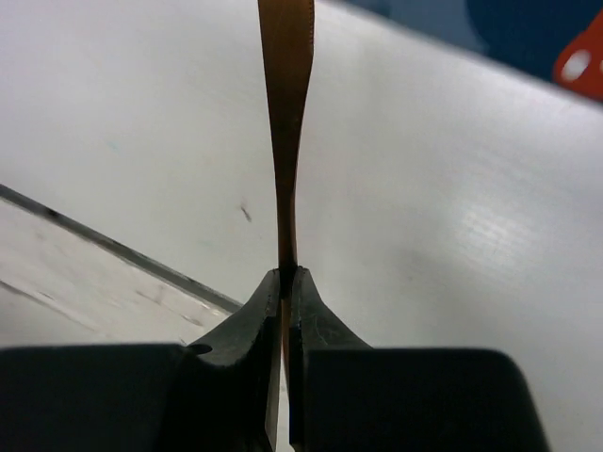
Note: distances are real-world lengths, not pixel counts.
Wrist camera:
Input: The point at column 205, row 102 is how far from the point at column 529, row 109? Roughly is fine.
Output: 17 cm
Input: In this photo, does the point at column 400, row 137 lie less than 10 cm from the point the shot was taken from?
Output: no
Input: What distance is there between the point at column 388, row 101 and the point at column 62, row 375? Roughly is fine.
Output: 19 cm
Input: Camera-to-point at column 550, row 378 range? Roughly is fine.
Output: 23 cm
Input: dist the point at column 400, row 137 to the point at column 309, row 260? Roughly is fine.
Output: 9 cm
